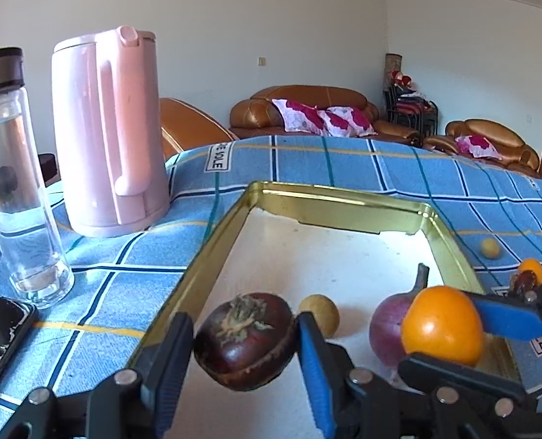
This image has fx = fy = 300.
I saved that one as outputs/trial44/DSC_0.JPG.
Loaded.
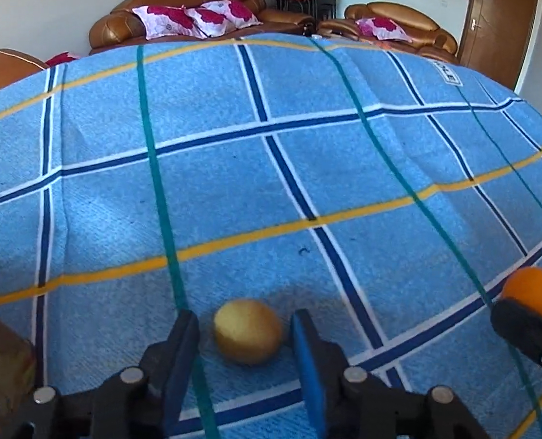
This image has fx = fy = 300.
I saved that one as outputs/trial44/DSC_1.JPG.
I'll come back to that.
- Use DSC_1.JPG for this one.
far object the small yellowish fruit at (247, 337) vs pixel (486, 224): pixel (486, 224)
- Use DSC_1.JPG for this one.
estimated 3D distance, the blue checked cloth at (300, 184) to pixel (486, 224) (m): 0.14
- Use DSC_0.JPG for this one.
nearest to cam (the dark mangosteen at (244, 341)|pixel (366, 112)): dark mangosteen at (244, 341)
